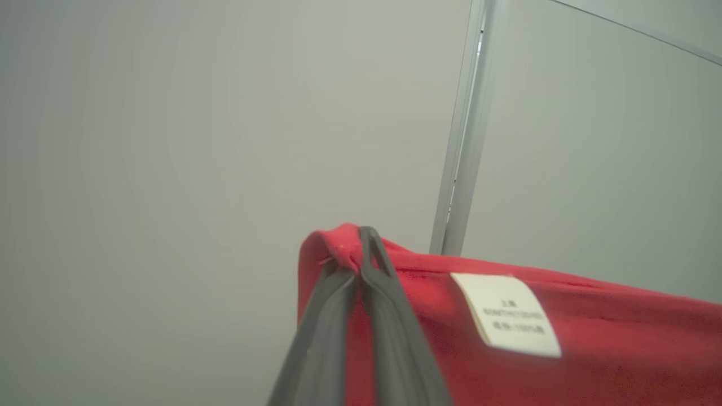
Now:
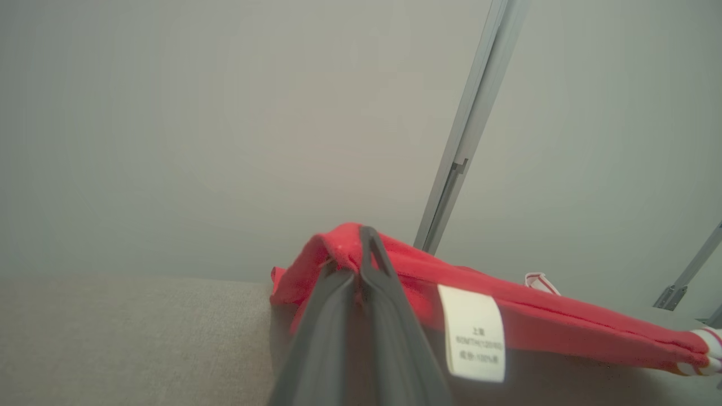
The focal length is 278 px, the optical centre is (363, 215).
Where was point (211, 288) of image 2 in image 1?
out of view
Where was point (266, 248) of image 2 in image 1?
out of view
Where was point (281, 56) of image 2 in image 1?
[236, 264]
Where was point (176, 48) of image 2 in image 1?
[139, 272]
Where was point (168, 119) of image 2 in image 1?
[131, 328]
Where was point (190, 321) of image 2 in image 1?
out of view
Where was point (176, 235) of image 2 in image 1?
out of view
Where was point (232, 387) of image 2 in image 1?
out of view
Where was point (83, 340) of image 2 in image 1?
out of view
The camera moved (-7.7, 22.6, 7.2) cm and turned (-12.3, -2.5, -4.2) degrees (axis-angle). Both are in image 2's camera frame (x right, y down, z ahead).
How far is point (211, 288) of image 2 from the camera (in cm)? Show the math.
Same point in image 1: out of view, so can't triangulate
Depth by eye: about 29.3 cm
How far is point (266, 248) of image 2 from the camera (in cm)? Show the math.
Same point in image 1: out of view, so can't triangulate
Depth by eye: about 58.5 cm
